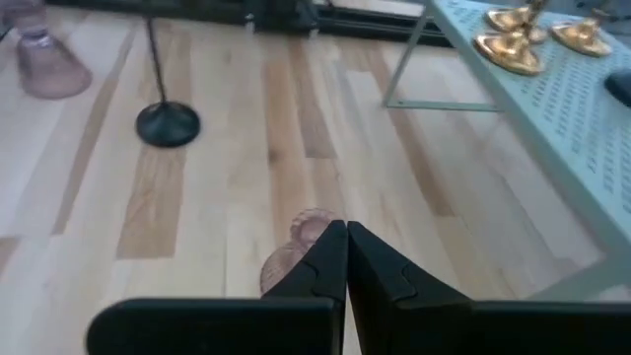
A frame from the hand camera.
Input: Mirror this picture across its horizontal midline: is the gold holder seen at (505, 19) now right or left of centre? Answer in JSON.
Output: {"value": "right"}
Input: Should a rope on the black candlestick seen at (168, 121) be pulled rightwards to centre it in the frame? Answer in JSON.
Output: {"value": "yes"}
